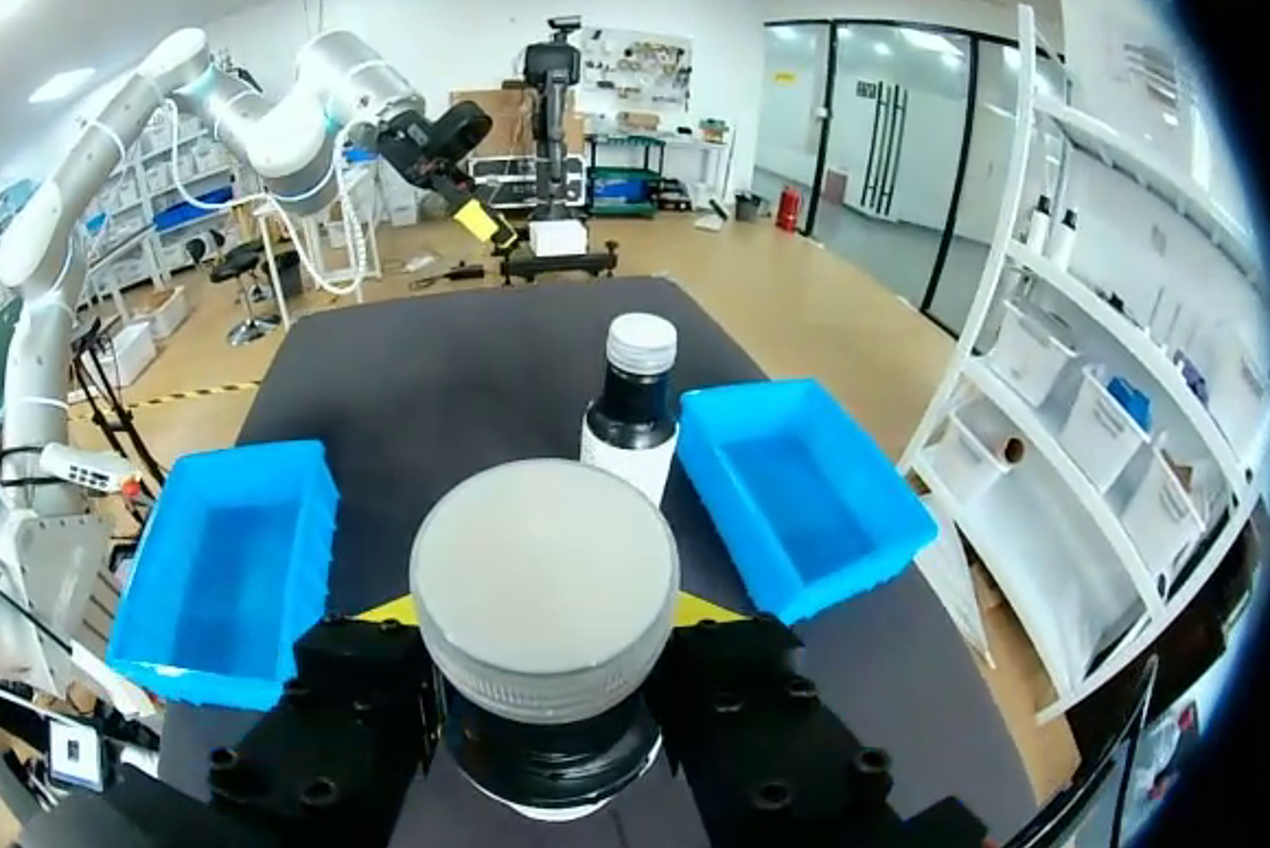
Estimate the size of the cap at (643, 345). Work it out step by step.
Physical size ≈ 3.8 cm
Edge pixels: (607, 345), (675, 345)
Size in pixels = 675 - 607 = 68 px
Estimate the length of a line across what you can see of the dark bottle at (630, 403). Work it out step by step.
Physical size ≈ 4.8 cm
Edge pixels: (601, 396), (673, 414)
Size in pixels = sqrt((673 - 601)^2 + (414 - 396)^2) = 74 px
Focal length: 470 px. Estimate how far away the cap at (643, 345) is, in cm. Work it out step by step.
Distance = focal length * physical size / size in pixels = 470 * 3.8 / 68 = 26.3 cm
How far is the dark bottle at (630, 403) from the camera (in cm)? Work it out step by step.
Distance = focal length * physical size / size in pixels = 470 * 4.8 / 74 = 30.5 cm
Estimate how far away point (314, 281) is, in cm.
269.3
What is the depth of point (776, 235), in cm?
369.9
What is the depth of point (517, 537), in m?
0.075
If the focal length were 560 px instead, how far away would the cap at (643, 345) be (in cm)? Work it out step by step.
Distance = focal length * physical size / size in pixels = 560 * 3.8 / 68 = 31.3 cm
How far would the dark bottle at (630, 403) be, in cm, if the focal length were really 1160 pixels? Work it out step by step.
Distance = focal length * physical size / size in pixels = 1160 * 4.8 / 74 = 75.2 cm
